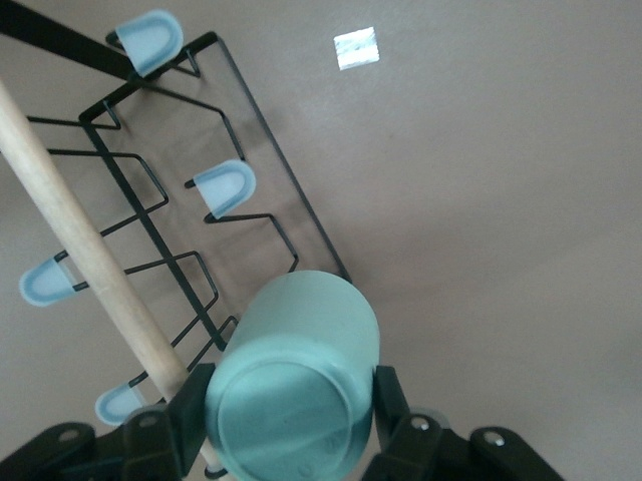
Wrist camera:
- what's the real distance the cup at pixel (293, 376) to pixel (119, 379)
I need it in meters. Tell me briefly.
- Roughly 0.316 meters.
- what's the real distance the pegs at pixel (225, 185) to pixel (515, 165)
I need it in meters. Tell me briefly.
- Roughly 0.236 meters.
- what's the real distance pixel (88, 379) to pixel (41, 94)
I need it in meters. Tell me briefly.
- Roughly 0.261 meters.
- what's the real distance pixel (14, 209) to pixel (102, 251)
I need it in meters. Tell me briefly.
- Roughly 0.265 meters.
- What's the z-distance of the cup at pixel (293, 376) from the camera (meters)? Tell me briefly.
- Estimated at 0.129 meters.
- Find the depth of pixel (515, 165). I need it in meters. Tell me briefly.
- Approximately 0.302 meters.
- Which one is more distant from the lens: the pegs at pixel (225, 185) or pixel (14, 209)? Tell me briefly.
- That would be pixel (14, 209).
